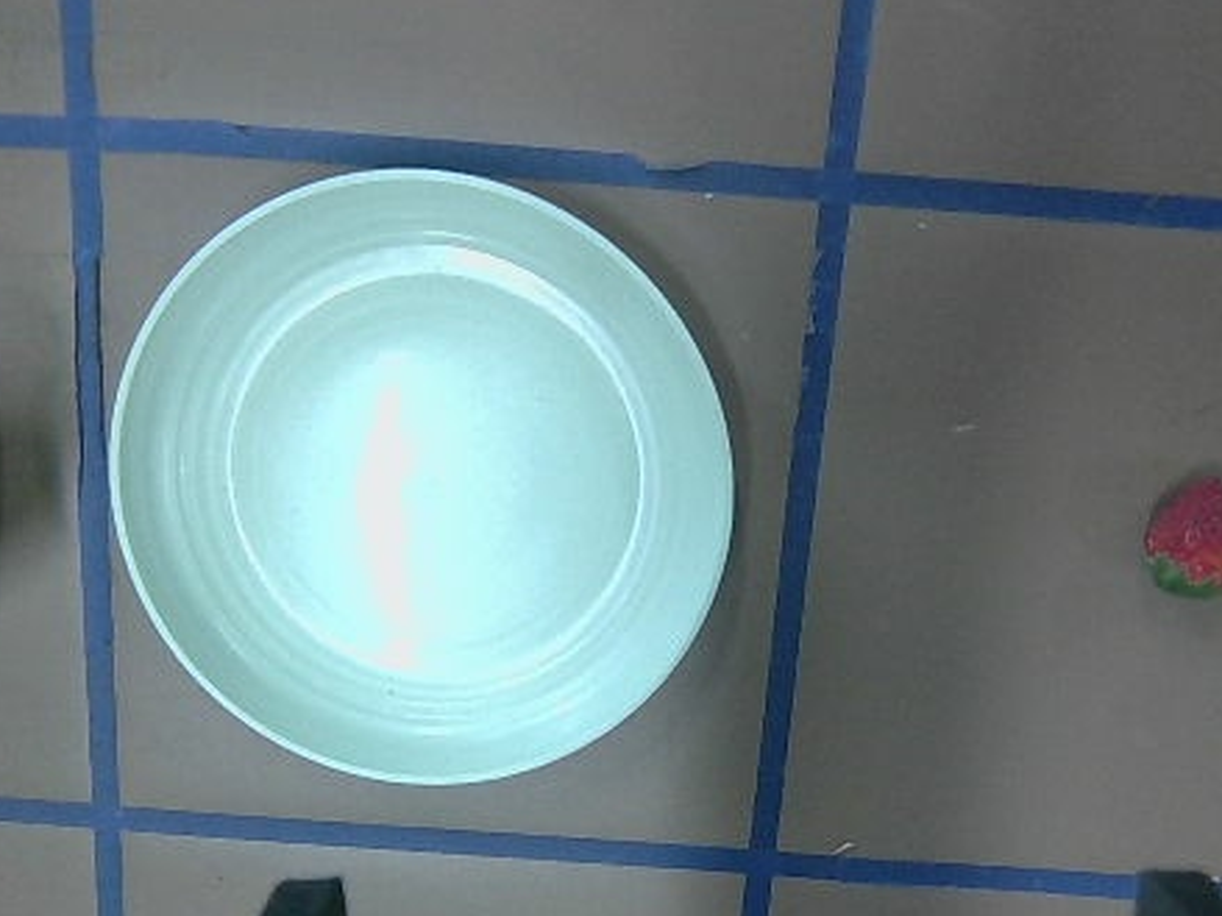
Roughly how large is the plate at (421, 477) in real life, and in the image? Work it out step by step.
Actual size ≈ 19.6 cm
Opposite edges: (112, 477), (730, 477)
Size in the image = 730 - 112 = 618 px
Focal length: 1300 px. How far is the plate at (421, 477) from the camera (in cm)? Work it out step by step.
Distance from the camera = focal length · actual size / size in the image = 1300 · 19.6 / 618 = 41.2 cm
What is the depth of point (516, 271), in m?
0.41
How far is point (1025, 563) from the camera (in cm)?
44.3
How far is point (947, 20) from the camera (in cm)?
39.7
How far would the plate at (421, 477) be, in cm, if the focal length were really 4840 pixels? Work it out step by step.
Distance from the camera = focal length · actual size / size in the image = 4840 · 19.6 / 618 = 153.5 cm
